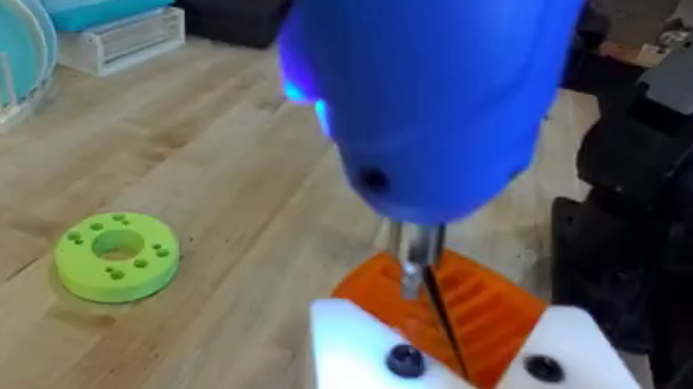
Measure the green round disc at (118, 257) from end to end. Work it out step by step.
Actual size ≈ 8.6 cm
Opposite edges: (56, 257), (178, 257)
Size in pixels = 178 − 56 = 122 px
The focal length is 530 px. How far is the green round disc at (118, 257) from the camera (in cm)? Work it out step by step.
Distance from the camera = focal length × actual size ÷ size in pixels = 530 × 8.6 ÷ 122 = 37.4 cm
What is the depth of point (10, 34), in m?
0.54
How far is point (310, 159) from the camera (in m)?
0.57
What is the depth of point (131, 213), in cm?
43.0
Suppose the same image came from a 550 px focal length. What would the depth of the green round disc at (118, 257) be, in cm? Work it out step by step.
Distance from the camera = focal length × actual size ÷ size in pixels = 550 × 8.6 ÷ 122 = 38.8 cm
